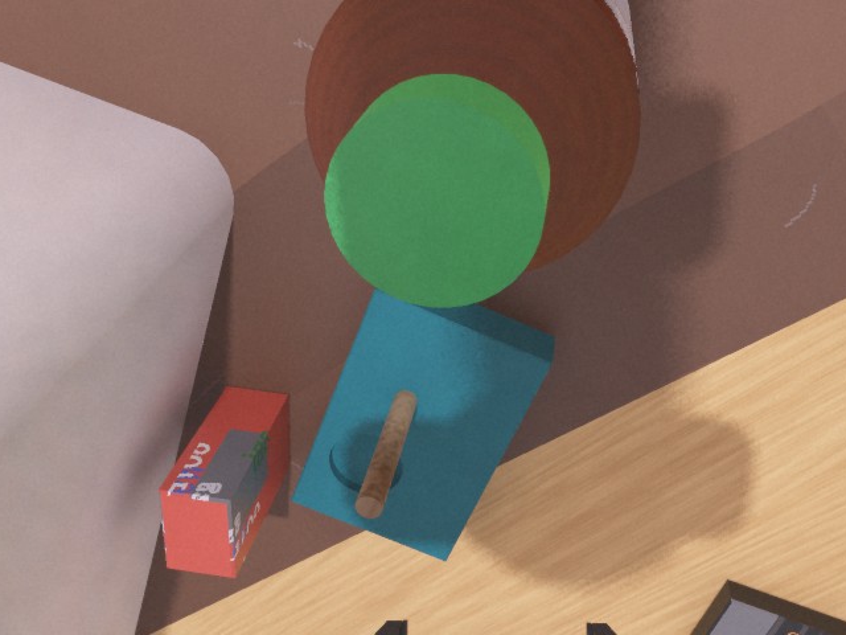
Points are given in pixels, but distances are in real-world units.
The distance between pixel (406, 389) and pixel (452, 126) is 16 cm.
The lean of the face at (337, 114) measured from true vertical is 33°.
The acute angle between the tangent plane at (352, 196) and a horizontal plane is 0°.
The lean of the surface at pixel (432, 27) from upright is 33°.
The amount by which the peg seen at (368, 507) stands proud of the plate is 5 cm.
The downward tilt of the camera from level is 60°.
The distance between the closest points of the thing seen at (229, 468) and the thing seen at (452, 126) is 11 cm.
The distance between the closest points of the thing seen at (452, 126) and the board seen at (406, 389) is 5 cm.
